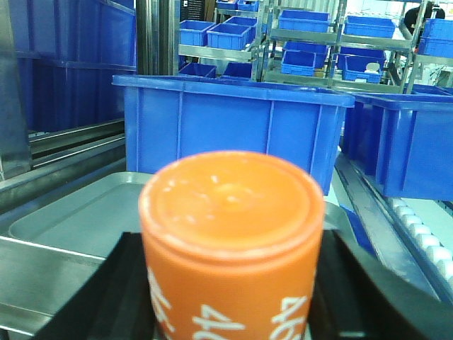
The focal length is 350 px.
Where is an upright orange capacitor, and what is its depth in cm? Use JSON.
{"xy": [232, 212], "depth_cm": 8.0}
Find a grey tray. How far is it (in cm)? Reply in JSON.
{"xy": [78, 212], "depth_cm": 43.9}
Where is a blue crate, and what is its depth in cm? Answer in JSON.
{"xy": [233, 120], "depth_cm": 52.2}
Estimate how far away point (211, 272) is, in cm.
7.0
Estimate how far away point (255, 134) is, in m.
0.522
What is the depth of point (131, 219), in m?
0.436
